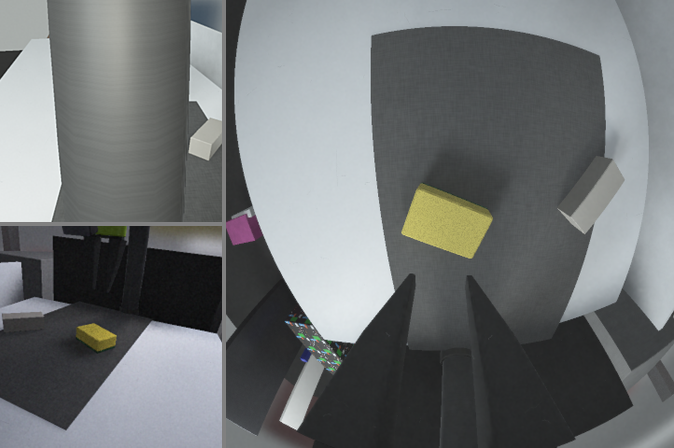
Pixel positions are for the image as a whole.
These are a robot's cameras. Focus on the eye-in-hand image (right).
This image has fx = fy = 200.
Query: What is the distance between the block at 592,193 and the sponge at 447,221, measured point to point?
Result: 218mm.
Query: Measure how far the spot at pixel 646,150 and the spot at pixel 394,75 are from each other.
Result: 483mm.
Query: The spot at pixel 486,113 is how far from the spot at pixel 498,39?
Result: 124mm.
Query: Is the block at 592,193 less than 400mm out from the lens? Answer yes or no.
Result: Yes.
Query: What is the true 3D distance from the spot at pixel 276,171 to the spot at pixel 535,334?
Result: 665mm.
